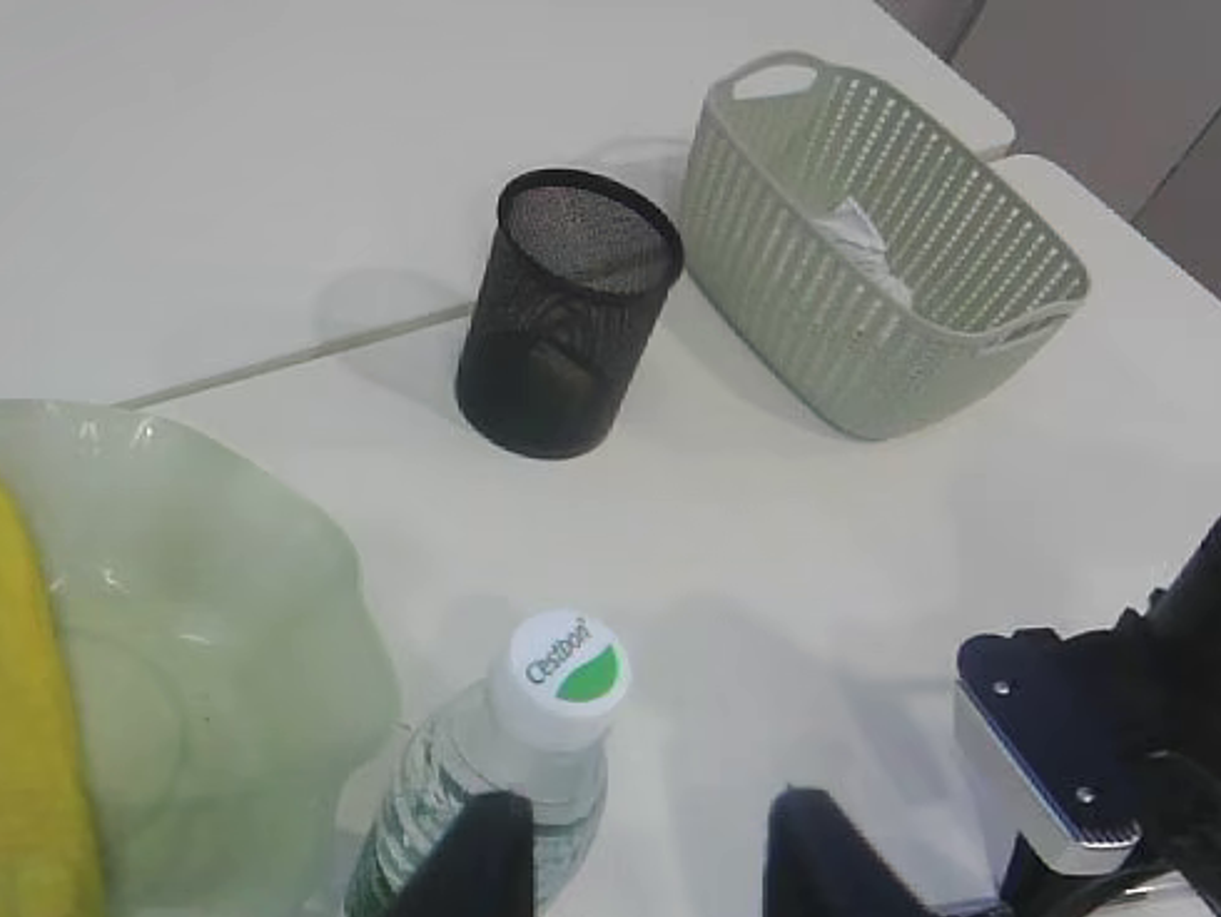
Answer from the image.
More than 1 cm wide: is that true of the bottle cap?
Answer: Yes.
For a two-finger grasp, how wide is the basket? Give it in cm. Reply in plain English.
Answer: Just about 21.5 cm.
How far into the scene is the bottle cap, counting from the camera? Give it in cm. Reply in plain English.
Answer: Its depth is about 28.4 cm.
